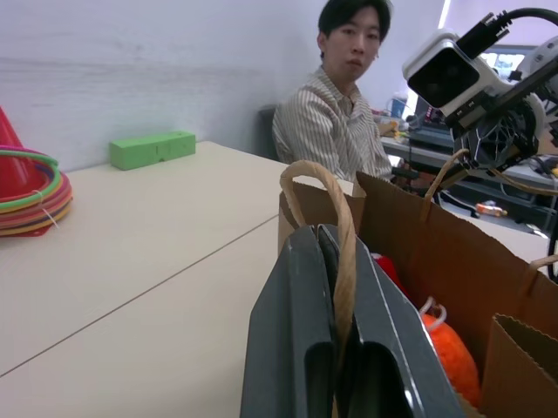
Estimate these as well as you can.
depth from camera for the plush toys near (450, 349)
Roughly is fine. Roughly 24 cm.
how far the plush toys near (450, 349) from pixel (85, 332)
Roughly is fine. They're about 31 cm apart.
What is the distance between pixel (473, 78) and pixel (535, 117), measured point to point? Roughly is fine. It's about 5 cm.
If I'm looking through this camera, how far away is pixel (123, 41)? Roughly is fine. Approximately 73 cm.
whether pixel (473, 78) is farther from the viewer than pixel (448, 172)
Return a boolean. False
